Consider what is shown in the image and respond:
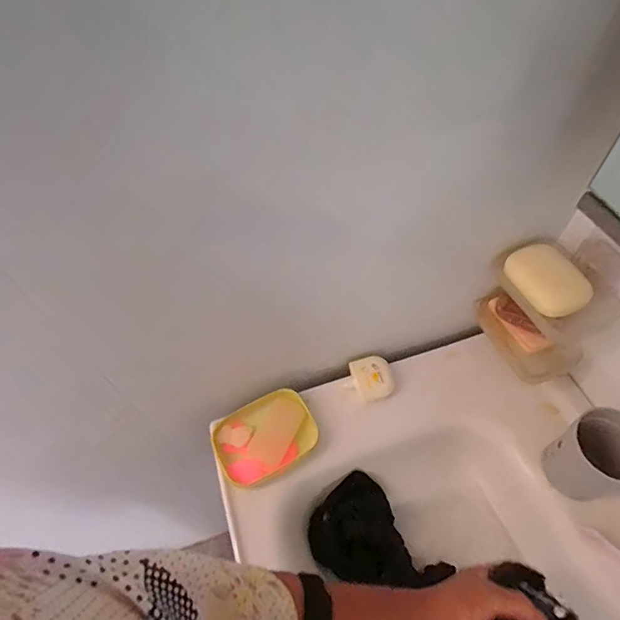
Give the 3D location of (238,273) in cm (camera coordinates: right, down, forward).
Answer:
(-6.8, -3.4, 39.5)

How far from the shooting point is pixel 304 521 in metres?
0.553

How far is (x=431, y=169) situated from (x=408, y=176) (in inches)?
1.34

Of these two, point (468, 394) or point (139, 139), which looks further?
point (468, 394)

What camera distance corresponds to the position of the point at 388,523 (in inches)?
22.41

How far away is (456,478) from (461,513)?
4.9cm

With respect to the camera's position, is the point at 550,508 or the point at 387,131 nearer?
the point at 387,131

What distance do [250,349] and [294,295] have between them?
92 mm

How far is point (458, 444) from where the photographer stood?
0.587m

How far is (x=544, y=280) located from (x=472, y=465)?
0.279 meters

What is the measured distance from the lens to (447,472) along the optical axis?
1.948 ft

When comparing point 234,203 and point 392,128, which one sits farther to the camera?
point 392,128

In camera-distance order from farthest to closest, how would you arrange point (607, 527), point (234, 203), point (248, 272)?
1. point (607, 527)
2. point (248, 272)
3. point (234, 203)

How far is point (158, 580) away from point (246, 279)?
25.3 cm

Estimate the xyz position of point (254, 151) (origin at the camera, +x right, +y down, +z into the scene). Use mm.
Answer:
(-42, -120, 317)

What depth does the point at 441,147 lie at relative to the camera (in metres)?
0.499

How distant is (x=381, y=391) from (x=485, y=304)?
0.189 m

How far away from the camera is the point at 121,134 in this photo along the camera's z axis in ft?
0.520

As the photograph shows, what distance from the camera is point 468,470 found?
1.922 ft

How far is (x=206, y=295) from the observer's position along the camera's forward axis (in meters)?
0.382

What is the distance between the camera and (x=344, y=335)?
568 millimetres

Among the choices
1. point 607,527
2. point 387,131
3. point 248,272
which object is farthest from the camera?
point 607,527

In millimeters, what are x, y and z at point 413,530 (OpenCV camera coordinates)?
(148, 316, 599)
